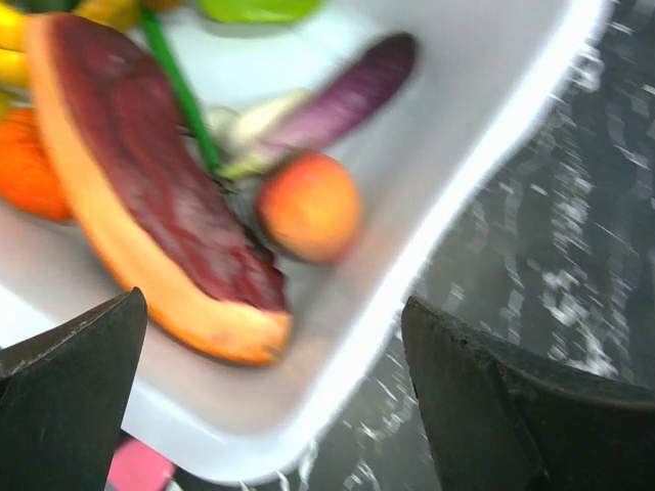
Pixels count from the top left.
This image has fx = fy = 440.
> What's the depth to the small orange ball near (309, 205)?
273 mm.
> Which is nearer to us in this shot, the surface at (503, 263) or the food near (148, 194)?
The food near (148, 194).
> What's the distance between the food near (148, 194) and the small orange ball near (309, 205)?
96 mm.
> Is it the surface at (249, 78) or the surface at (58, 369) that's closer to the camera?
The surface at (58, 369).
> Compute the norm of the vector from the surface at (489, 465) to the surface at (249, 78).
316 mm.
